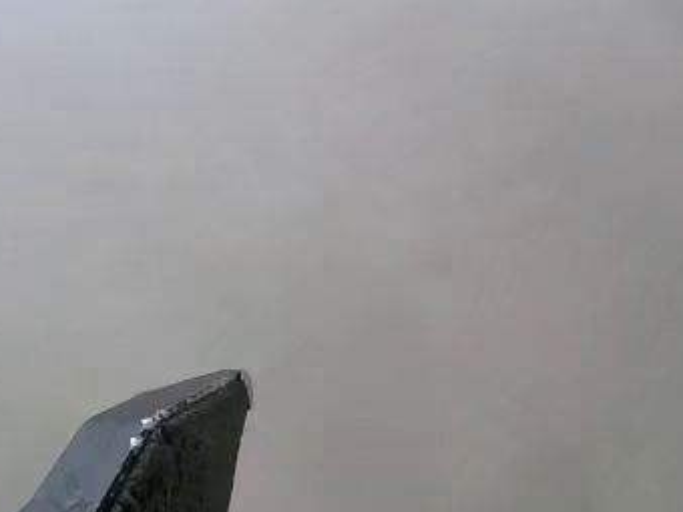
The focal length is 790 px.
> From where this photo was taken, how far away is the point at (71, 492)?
Close to 6.8 cm.
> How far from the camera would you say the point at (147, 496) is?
Approximately 7.1 cm.
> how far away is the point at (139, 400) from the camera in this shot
8.3 cm from the camera.
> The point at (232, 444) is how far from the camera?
Close to 9.5 cm.
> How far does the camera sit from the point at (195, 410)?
Estimated at 8.3 cm.
